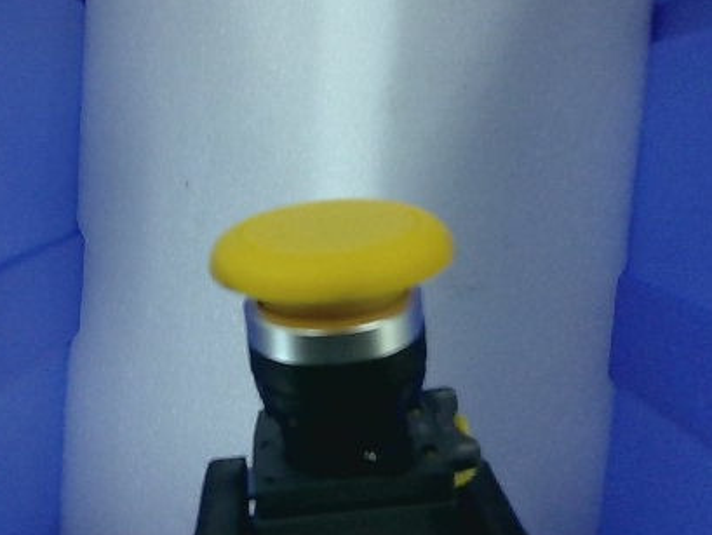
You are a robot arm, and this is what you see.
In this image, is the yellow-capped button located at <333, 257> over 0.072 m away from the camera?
Yes.
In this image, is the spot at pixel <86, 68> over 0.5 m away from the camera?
No.
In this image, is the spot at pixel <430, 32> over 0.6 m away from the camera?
No.
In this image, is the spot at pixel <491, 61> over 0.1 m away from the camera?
Yes.
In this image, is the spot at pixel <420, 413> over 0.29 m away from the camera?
No.
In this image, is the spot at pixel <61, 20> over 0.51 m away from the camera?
No.
